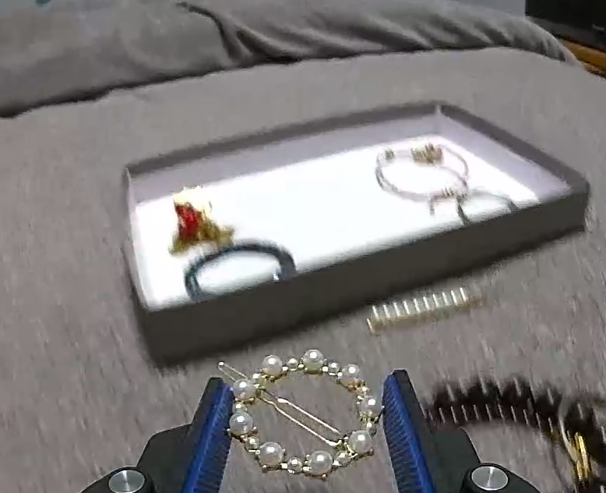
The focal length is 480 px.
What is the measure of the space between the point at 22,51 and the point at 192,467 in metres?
0.853

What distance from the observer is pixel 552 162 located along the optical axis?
32.0 centimetres

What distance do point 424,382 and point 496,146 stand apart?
25.1 cm

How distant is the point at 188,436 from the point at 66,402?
14.3 cm

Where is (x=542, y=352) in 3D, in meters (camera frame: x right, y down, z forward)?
(0.115, 0.050, 0.205)

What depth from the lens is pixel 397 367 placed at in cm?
20.9

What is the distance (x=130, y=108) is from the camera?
61.1 centimetres

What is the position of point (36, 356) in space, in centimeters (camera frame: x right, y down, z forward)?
(-14.4, 5.8, 22.6)

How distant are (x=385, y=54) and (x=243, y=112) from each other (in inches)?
15.41

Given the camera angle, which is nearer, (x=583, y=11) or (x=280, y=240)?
(x=280, y=240)

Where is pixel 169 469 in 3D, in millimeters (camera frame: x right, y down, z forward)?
(-26, 42, 82)

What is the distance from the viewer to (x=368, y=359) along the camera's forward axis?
0.214m

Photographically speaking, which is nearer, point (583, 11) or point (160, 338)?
point (160, 338)

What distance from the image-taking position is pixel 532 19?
5.236ft

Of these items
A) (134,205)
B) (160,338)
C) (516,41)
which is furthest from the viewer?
(516,41)

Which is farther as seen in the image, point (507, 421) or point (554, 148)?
point (554, 148)

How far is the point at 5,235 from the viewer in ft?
1.107

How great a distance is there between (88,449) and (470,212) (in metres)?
0.277

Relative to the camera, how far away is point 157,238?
320 millimetres

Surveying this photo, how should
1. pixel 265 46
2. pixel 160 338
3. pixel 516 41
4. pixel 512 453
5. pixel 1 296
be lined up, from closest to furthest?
1. pixel 512 453
2. pixel 160 338
3. pixel 1 296
4. pixel 265 46
5. pixel 516 41

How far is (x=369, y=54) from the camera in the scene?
810 mm

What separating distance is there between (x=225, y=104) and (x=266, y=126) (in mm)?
116

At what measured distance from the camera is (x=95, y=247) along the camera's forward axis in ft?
1.043
